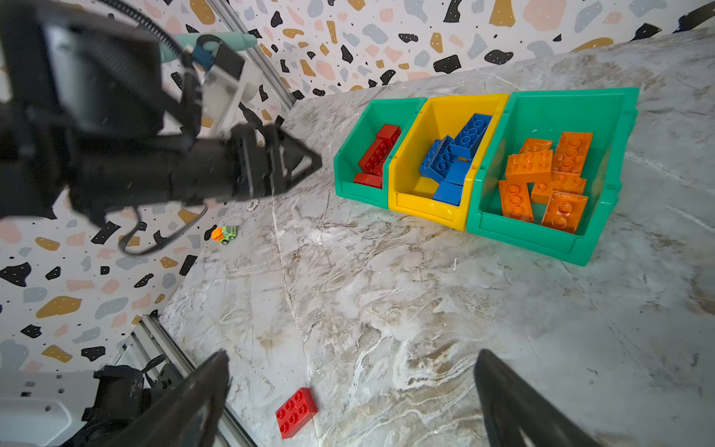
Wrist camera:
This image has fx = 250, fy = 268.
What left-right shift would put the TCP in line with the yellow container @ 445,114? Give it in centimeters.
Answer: 14.9 cm to the right or so.
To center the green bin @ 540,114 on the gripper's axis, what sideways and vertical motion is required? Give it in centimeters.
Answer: It's 24.4 cm to the right and 6.0 cm up in the gripper's frame.
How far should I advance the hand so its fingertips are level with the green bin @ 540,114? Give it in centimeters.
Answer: 29.2 cm from the fingertips.
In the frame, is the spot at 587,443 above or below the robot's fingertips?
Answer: The spot at 587,443 appears below the robot's fingertips in the frame.
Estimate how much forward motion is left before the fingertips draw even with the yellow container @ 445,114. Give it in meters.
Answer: Estimated 0.378 m.
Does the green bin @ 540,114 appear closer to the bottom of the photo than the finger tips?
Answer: No.
